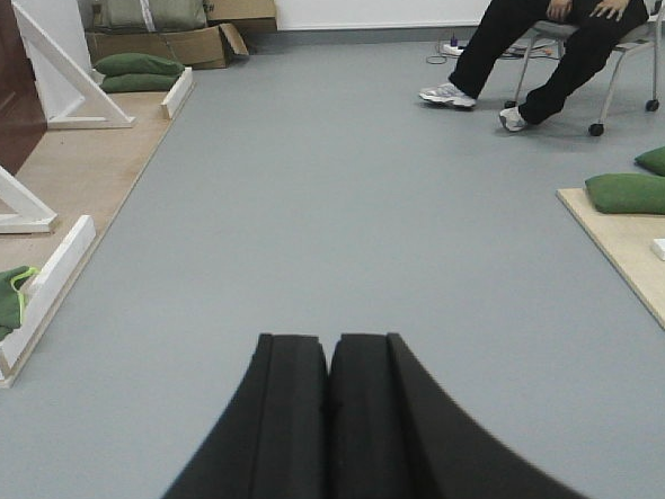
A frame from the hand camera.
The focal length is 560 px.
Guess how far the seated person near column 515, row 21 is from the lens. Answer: Estimated at 258.0 centimeters.
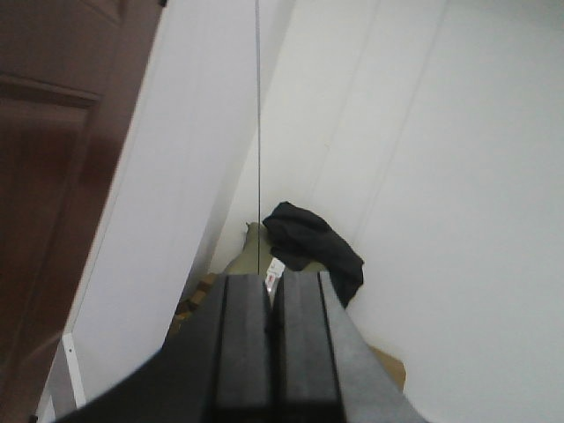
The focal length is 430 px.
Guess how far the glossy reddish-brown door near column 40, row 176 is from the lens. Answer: Estimated at 75.7 centimeters.
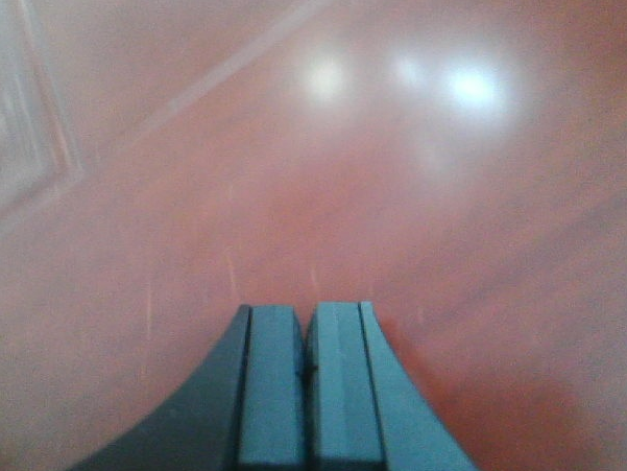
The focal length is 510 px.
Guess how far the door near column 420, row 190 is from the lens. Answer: Estimated at 15.2 centimeters.
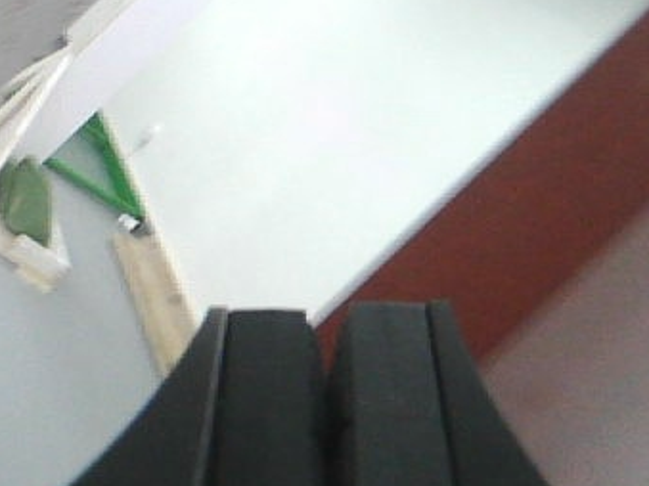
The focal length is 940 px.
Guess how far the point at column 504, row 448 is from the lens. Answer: Estimated at 8.9 centimeters.
